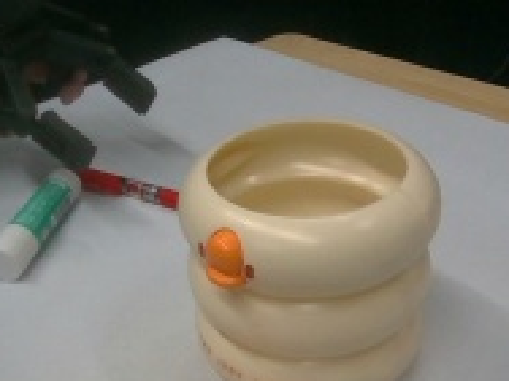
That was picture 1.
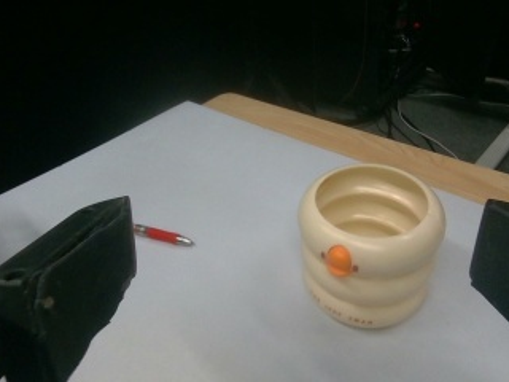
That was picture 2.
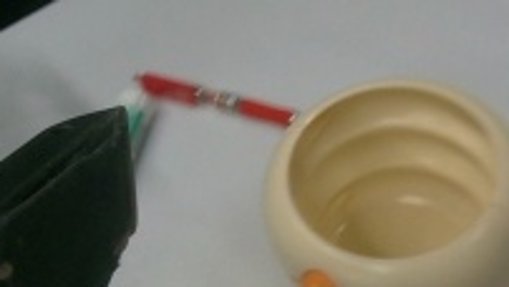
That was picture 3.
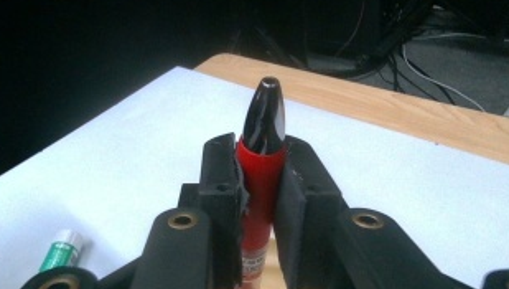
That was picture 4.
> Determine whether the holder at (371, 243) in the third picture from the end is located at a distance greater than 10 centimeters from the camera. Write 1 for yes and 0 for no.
1
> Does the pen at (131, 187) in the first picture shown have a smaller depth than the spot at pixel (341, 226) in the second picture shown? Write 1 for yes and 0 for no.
0
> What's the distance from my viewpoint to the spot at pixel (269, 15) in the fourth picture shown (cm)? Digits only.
150.7
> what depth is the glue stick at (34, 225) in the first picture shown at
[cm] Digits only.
35.2
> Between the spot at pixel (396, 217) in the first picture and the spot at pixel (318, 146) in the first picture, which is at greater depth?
spot at pixel (318, 146) in the first picture
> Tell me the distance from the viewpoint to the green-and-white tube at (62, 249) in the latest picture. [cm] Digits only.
29.1
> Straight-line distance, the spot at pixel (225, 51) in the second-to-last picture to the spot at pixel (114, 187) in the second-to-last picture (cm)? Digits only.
34.1
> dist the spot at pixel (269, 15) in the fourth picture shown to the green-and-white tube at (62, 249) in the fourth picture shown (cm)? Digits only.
138.6
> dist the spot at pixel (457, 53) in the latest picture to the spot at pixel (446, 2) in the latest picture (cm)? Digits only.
30.7
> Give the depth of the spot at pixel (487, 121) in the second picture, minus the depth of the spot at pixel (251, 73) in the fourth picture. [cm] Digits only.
101.0
